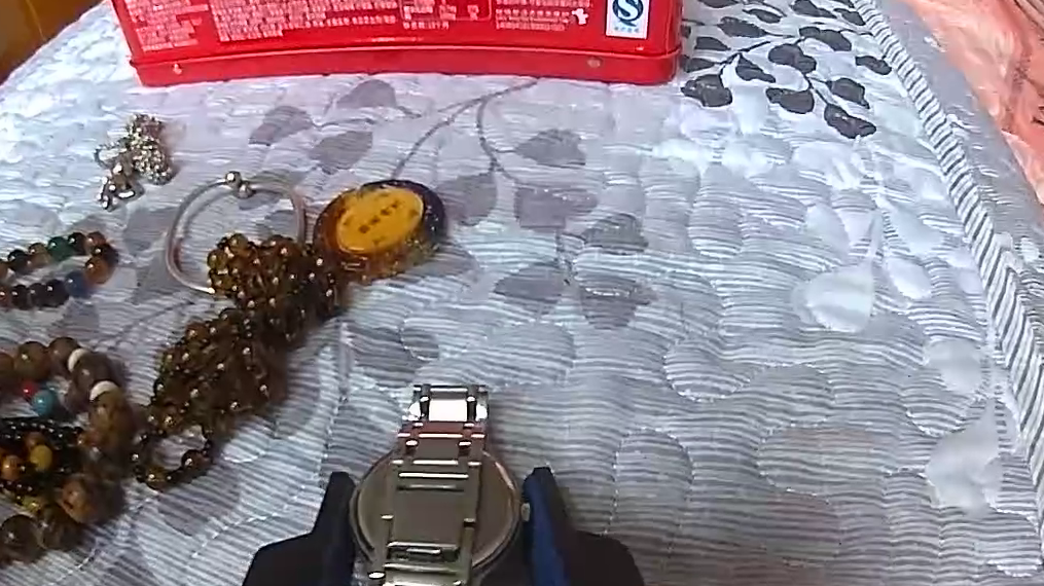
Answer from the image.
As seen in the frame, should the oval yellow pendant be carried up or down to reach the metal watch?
down
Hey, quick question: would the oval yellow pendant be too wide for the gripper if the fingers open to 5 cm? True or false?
False
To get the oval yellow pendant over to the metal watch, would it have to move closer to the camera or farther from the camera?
closer
